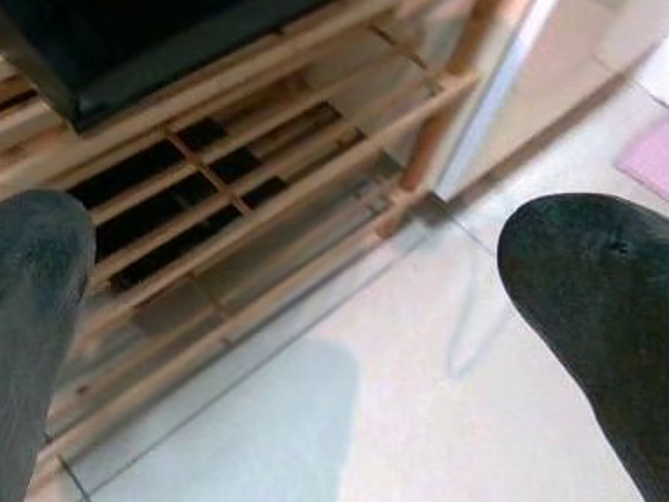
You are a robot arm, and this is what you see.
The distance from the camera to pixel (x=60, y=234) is 8.5 centimetres.
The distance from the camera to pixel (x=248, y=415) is 76.3 centimetres.
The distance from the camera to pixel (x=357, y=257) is 89.5 centimetres.
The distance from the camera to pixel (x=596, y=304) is 8.8 centimetres.
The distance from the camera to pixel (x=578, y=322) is 9.3 centimetres.
